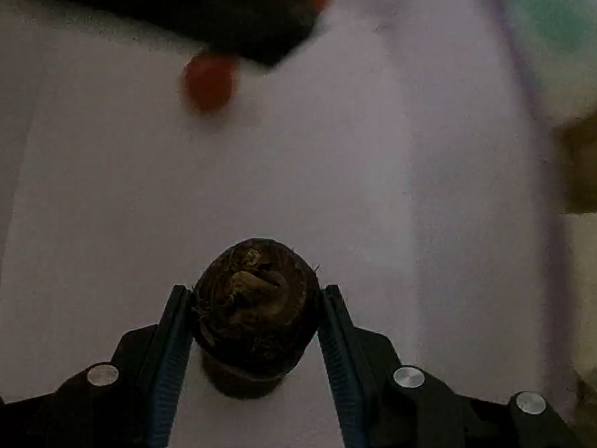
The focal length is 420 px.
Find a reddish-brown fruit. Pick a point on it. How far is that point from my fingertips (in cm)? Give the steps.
Where the fingertips would meet: pixel (257, 311), depth ≈ 12.9 cm
Reddish-brown fruit: pixel (209, 79), depth ≈ 23.7 cm
Forward = object depth - fingertip depth = 23.7 - 12.9 = 10.8 cm
Right of the fingertips ≈ -2.8 cm
Down from the fingertips ≈ -10.6 cm
Total distance = √(forward² + right² + down²) = √(10.8² + (-2.8)² + (-10.6)²) = 15.4 cm
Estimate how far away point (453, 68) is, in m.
0.207
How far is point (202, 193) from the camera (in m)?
0.231
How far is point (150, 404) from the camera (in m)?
0.070
